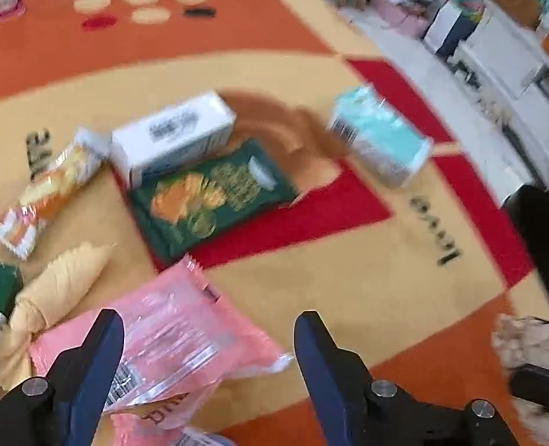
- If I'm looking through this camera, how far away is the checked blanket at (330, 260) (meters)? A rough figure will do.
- 0.21 meters
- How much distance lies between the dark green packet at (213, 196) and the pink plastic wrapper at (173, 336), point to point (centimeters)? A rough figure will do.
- 8 centimeters
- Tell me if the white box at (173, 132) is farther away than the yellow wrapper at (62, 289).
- yes
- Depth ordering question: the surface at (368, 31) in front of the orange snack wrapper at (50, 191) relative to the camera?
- no
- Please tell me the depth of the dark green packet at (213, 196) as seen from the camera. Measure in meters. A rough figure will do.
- 0.20 meters
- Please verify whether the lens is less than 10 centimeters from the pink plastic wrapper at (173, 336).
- no
